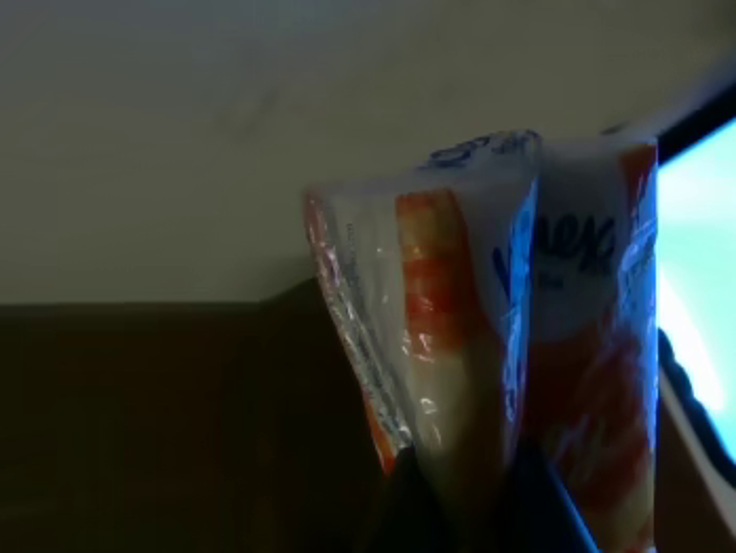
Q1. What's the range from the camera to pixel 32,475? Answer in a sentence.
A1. Pixel 32,475 lies at roughly 80.6 cm from the camera.

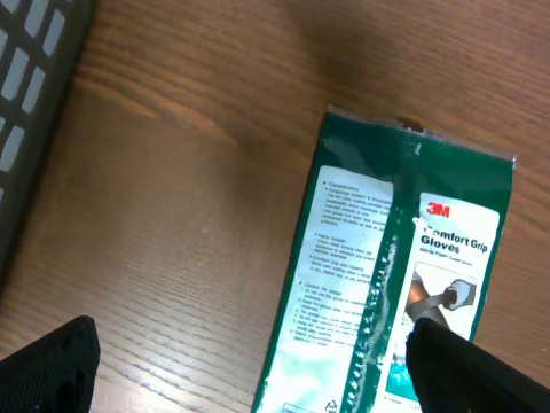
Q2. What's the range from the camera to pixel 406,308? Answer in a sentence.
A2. Pixel 406,308 lies at roughly 24.6 cm from the camera.

